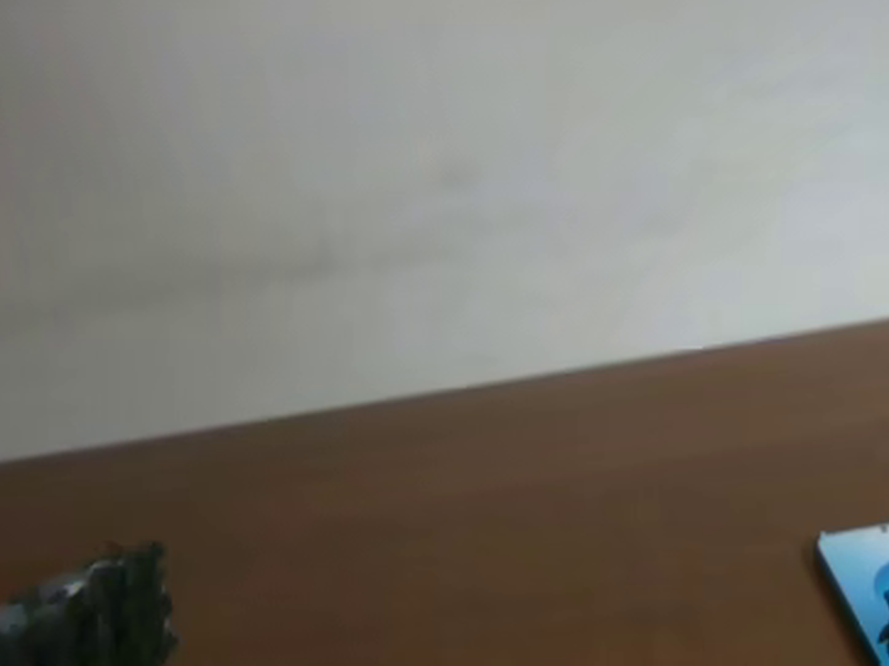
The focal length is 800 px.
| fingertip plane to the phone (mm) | 238 |
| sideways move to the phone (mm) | right: 163 |
